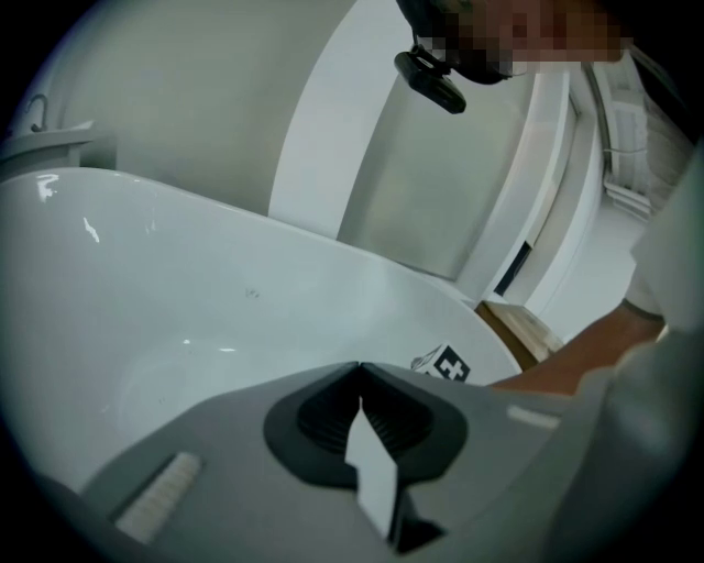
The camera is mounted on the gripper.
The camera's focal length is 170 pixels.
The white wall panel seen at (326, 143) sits thirteen inches from the camera.
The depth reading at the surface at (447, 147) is twenty-one inches.
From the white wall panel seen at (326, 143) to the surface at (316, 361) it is twenty-six inches.
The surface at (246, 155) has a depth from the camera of seventeen inches.
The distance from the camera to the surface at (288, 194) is fifteen inches.
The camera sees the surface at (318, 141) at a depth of thirteen inches.
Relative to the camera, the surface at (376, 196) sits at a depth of twenty-four inches.
